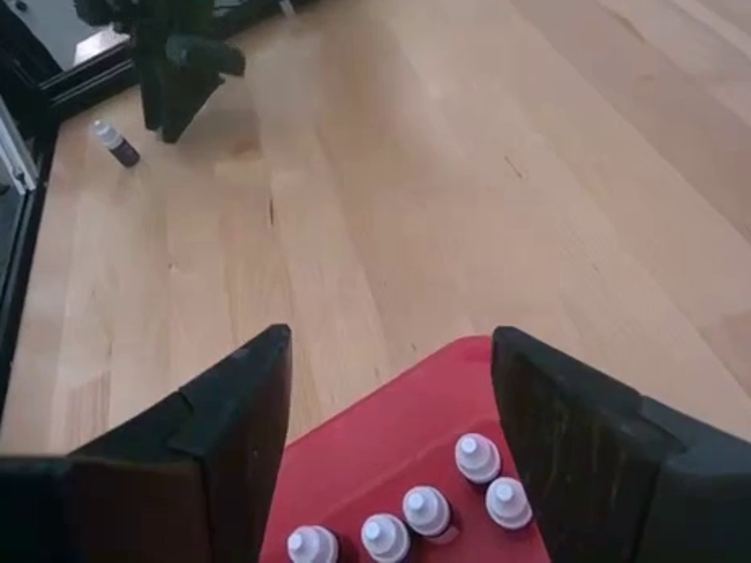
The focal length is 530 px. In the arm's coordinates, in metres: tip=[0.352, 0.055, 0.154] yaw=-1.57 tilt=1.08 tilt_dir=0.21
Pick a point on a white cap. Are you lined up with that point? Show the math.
White cap: pixel (508, 508)
Where the gripper would land if it went straight down: (496, 510)
Offset right in the picture ~ 0.005 m
Offset up in the picture ~ 0.000 m
Picture right, in the arm's axes = (cos(yaw), sin(yaw)) = (cos(-1.57), sin(-1.57)) = (0.001, -1.000)
Picture up, in the arm's axes = (-sin(yaw), cos(yaw)) = (1.000, 0.001)
Move = offset right * picture right + offset up * picture up = 0.005 * (0.001, -1.000) + 0.000 * (1.000, 0.001) = (0.000, -0.005) m
Goal = tip + move = (0.352, 0.055) + (0.000, -0.005) = (0.352, 0.050) m
Length of the move = sqrt(0.000**2 + (-0.005)**2) = 0.005 m
Lined up (within 0.02 m)? 0.005 < 0.02, so yes
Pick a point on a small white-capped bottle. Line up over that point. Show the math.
Small white-capped bottle: pixel (310, 539)
Where the gripper would land if it went straight down: (496, 510)
Offset right in the picture ~ -0.074 m
Offset up in the picture ~ -0.006 m
Picture right, in the arm's axes = (cos(yaw), sin(yaw)) = (cos(-1.57), sin(-1.57)) = (0.001, -1.000)
Picture up, in the arm's axes = (-sin(yaw), cos(yaw)) = (1.000, 0.001)
Move = offset right * picture right + offset up * picture up = -0.074 * (0.001, -1.000) + (-0.006) * (1.000, 0.001) = (-0.006, 0.074) m
Goal = tip + move = (0.352, 0.055) + (-0.006, 0.074) = (0.346, 0.129) m
Length of the move = sqrt((-0.006)**2 + 0.074**2) = 0.074 m
Lined up to begin with (within 0.02 m)? 0.074 >= 0.02, so no
